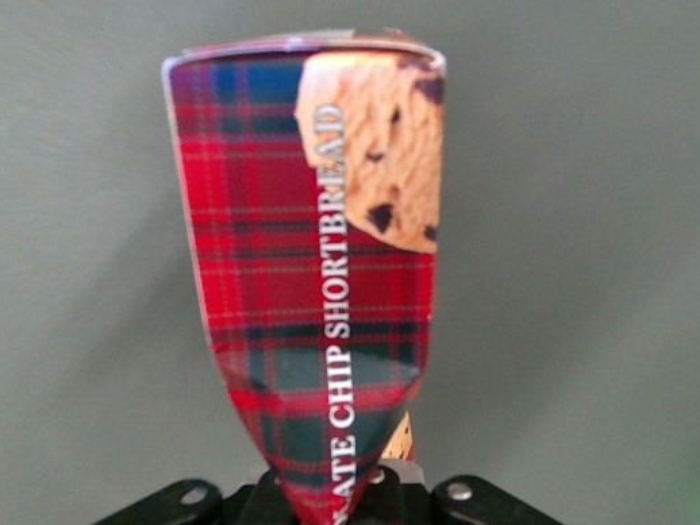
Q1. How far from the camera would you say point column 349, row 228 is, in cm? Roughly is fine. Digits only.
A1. 8

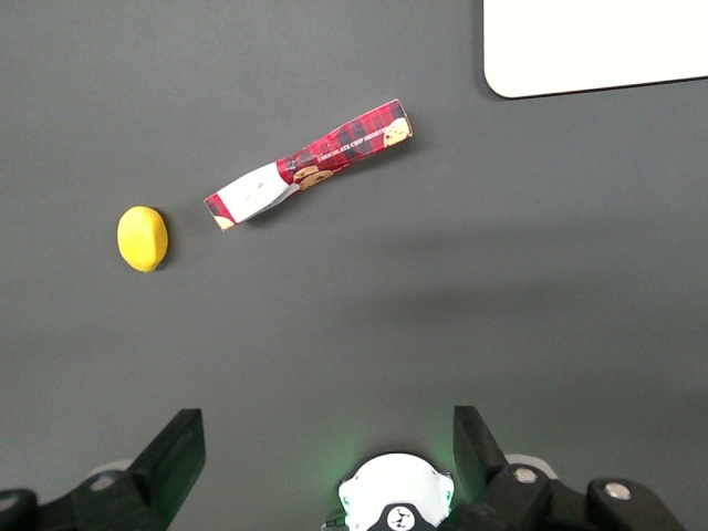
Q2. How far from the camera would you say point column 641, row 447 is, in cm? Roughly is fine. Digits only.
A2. 66

